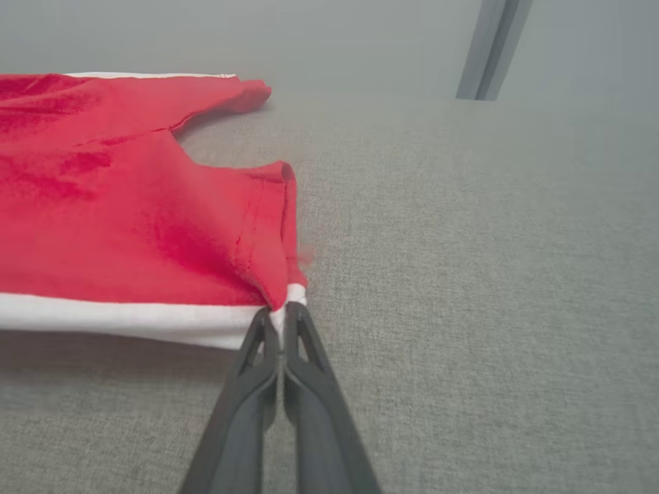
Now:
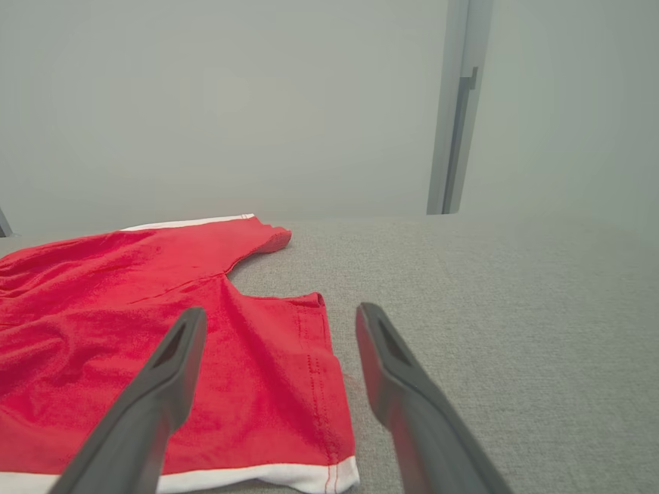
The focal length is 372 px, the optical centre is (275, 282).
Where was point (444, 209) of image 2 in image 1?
[479, 94]
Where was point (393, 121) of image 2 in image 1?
out of view
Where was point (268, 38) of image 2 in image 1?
out of view
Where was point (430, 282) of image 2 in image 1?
[432, 196]
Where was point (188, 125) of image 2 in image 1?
out of view
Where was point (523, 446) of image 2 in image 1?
out of view
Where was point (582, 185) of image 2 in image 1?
[655, 87]
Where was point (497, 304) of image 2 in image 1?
[525, 241]
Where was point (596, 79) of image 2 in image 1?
out of view
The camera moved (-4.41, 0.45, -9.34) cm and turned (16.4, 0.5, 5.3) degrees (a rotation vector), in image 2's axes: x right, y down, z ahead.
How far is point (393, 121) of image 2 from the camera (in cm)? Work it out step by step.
In image 1: out of view, so can't triangulate
Depth ≈ 66.0 cm
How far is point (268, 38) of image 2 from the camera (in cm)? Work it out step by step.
In image 1: out of view, so can't triangulate
Depth ≈ 61.6 cm
